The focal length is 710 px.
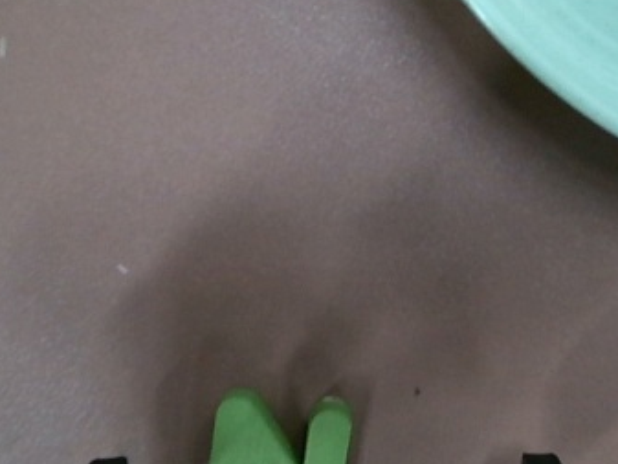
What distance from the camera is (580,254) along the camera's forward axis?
15.4cm

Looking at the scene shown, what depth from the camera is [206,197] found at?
156mm

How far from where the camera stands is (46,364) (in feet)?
0.536

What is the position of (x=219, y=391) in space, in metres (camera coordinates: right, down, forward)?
(-0.020, 0.036, 0.163)

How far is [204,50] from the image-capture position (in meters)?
0.152

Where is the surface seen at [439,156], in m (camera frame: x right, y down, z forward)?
(0.028, -0.016, 0.152)

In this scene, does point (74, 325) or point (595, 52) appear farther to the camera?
point (74, 325)

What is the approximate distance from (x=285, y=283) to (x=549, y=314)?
60mm

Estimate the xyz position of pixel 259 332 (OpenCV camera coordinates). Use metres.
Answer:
(-0.011, 0.022, 0.160)

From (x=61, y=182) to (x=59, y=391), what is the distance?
4.7cm

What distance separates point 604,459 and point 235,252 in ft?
0.321

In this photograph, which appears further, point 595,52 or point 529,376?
point 529,376

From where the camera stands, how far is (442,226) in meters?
0.154

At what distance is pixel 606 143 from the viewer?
150 mm

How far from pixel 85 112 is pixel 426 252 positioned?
0.079m

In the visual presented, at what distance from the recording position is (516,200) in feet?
0.500

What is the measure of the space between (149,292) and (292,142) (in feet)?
0.150

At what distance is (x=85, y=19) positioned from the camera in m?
0.152

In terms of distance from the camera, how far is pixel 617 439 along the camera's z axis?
0.526 feet

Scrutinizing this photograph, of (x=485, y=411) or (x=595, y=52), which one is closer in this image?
(x=595, y=52)

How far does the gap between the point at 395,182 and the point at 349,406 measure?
5.2 cm
